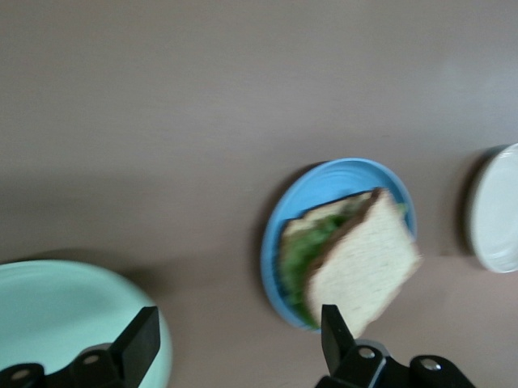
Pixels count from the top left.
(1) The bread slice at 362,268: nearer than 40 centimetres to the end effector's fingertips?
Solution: Yes.
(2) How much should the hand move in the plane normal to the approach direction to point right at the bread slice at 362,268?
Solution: Right 11.3 centimetres, down 2.5 centimetres.
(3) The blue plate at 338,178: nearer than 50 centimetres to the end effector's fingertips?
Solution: Yes.
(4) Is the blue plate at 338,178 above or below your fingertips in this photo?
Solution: Above.
